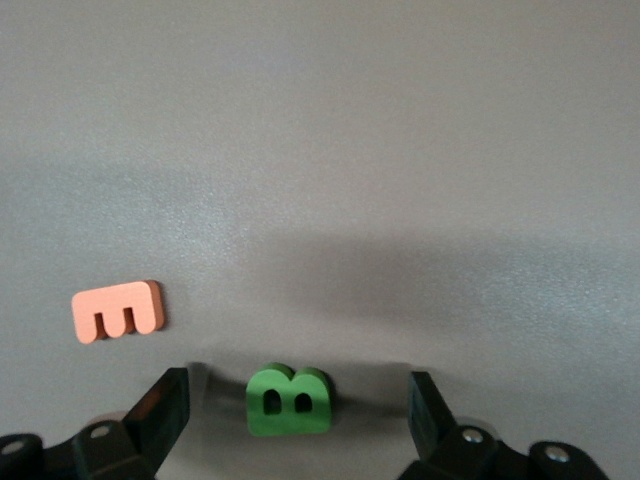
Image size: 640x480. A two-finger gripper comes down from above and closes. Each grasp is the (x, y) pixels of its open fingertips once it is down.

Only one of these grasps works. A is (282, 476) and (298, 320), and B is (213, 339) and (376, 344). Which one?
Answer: A

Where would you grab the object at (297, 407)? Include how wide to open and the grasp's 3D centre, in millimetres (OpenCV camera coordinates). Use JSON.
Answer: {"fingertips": [[288, 335], [292, 455]], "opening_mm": 47, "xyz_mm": [-13, 59, 150]}

